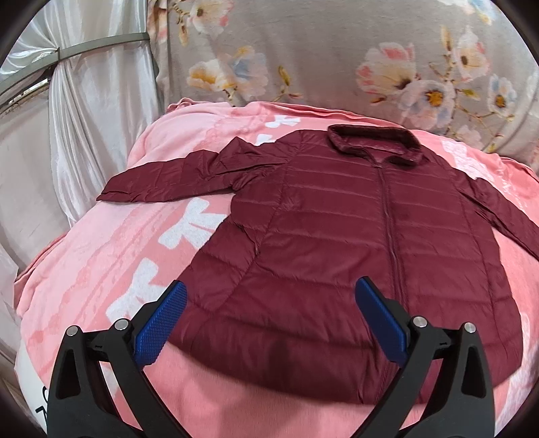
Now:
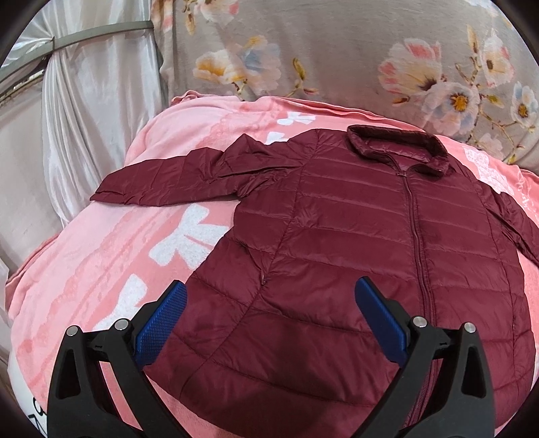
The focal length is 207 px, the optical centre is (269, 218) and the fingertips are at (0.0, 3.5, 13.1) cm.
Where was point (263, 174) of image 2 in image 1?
[254, 171]
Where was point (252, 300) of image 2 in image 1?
[249, 266]
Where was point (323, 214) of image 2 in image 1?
[305, 200]
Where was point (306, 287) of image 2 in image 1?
[291, 254]
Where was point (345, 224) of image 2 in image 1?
[324, 207]
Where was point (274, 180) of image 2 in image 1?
[263, 175]
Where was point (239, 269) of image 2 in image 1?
[237, 244]
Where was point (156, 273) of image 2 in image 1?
[166, 255]
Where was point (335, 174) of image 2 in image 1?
[316, 168]
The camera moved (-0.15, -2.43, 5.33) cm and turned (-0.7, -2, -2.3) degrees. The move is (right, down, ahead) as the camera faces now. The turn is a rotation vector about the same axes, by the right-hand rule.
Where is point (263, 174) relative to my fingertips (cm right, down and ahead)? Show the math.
Same point in image 1: (254, 171)
Lens distortion: small
Corrected for the turn = (254, 171) rotated by (0.7, 2, 2.3) degrees = (263, 168)
Disparity in y = 168 − 174 = -6 px, too small to triangulate
Estimated depth ≈ 33.8 cm
Right of the camera = (x − centre x) × depth ÷ focal length = (263 − 269) × 33.8 ÷ 207 = -1.0 cm
Down from the camera = (y − centre y) × depth ÷ focal length = (174 − 218) × 33.8 ÷ 207 = -7.2 cm
Offset = (right, down, depth) − fingertips = (-1.0, -7.2, 33.8) − (0.0, 3.5, 13.1) = (-1.0, -10.7, 20.7) cm
Would the fingertips close on that exact spot? no
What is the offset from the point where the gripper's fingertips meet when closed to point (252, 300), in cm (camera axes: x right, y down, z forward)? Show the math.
Same point in image 1: (249, 266)
Lens distortion: too large to triangulate
Estimated depth ≈ 18.3 cm
Right of the camera ≈ -1.6 cm
Down from the camera ≈ 7.6 cm
Offset = (right, down, depth) − fingertips = (-1.6, 7.6, 18.3) − (0.0, 3.5, 13.1) = (-1.6, 4.1, 5.2) cm
Would the fingertips close on that exact spot? no
